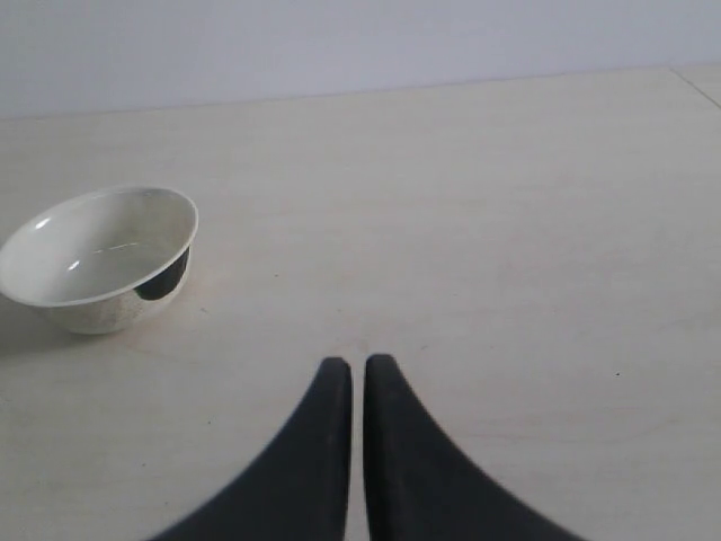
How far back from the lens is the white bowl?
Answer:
41.2cm
